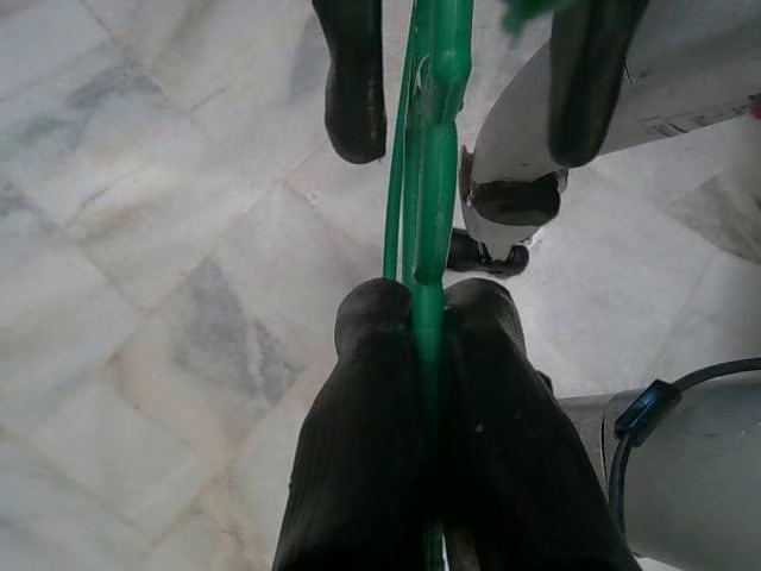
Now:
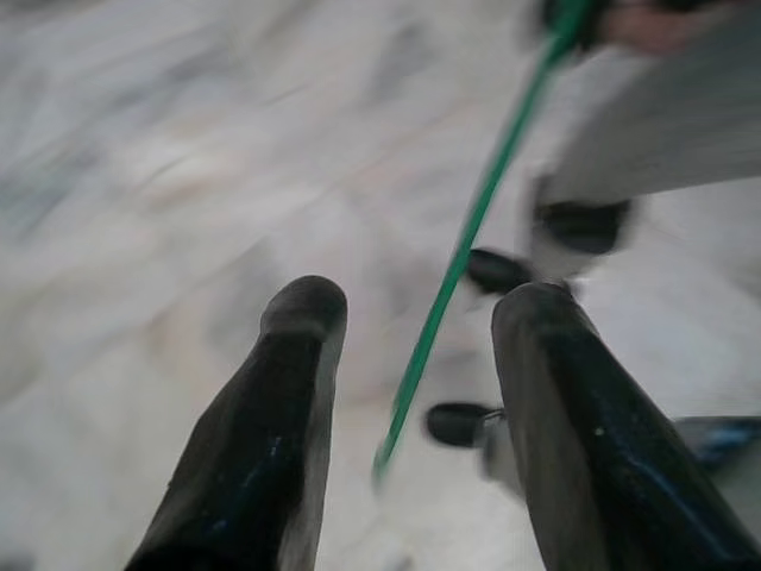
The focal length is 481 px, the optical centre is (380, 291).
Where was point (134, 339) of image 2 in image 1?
[95, 379]
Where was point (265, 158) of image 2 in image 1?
[195, 172]
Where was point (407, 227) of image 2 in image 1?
[350, 219]
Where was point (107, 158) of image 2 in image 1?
[27, 199]
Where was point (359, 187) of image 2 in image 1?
[296, 186]
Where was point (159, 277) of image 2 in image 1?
[109, 312]
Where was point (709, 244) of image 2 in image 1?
[642, 186]
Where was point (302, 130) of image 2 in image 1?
[227, 137]
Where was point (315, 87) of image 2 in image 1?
[232, 90]
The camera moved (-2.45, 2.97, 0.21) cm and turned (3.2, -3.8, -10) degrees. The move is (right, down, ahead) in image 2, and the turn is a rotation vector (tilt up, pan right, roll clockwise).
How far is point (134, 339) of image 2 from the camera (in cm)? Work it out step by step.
Match in image 1: (95, 379)
Lens distortion: small
With the camera's turn undone = (95, 379) rotated by (-3.2, 3.8, 10) degrees = (121, 356)
Parallax in y = 356 - 339 = 17 px
Pixels from centre = 356 - 291 = 65 px
Depth = (focal length * move down - pixels from centre * move ahead) / parallax = (481 * 2.97 - 65 * 0.21) / 17 = (1428.57 - 13.65) / 17 = 1414.92 / 17 = 83.2 cm
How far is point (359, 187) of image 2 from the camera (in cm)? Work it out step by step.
Match in image 1: (296, 186)
Lens distortion: small
With the camera's turn undone = (296, 186) rotated by (-3.2, 3.8, 10) degrees = (346, 204)
Parallax in y = 204 - 187 = 17 px
Pixels from centre = 204 - 291 = -87 px
Depth = (focal length * move down - pixels from centre * move ahead) / parallax = (481 * 2.97 - (-87) * 0.21) / 17 = (1428.57 - (-18.27)) / 17 = 1446.84 / 17 = 85.1 cm
